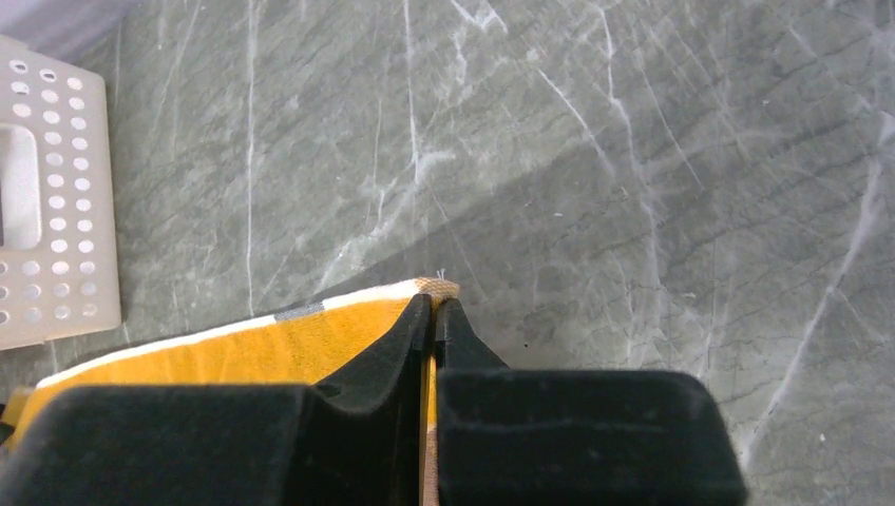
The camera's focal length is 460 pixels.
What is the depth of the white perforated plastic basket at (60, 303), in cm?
31.7
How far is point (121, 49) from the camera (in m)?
0.338
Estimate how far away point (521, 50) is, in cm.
20.0
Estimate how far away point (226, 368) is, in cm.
25.6
